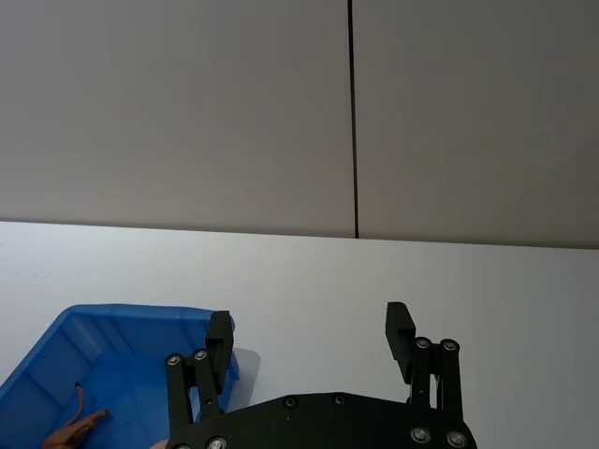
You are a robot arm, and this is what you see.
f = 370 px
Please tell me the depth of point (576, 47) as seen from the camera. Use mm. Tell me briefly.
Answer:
322 mm or so.
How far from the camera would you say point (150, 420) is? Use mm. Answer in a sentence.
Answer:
That's 332 mm.
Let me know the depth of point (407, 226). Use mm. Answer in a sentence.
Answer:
It's roughly 480 mm from the lens.
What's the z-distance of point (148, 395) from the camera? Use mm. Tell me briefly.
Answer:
Maybe 352 mm.
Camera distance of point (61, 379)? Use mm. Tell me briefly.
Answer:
Looks like 344 mm.
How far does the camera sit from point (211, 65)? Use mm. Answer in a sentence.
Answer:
It's 411 mm away.
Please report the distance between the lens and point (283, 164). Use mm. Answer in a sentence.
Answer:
The camera is 468 mm from point (283, 164).
